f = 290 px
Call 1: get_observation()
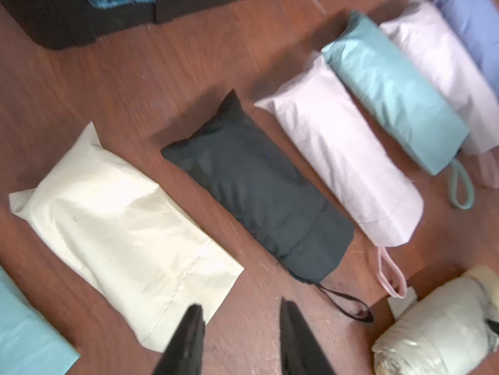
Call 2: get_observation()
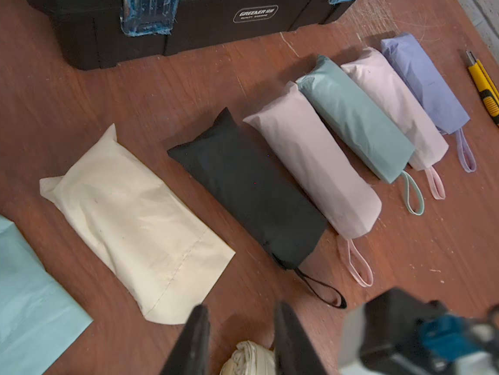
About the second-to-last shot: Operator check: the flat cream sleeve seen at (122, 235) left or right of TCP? That's left.
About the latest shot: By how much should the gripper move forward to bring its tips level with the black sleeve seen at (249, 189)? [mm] About 183 mm along the axis.
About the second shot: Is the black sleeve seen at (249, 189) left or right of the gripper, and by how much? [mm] Close to 4 mm to the right.
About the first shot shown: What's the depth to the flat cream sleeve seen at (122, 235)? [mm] 222 mm or so.
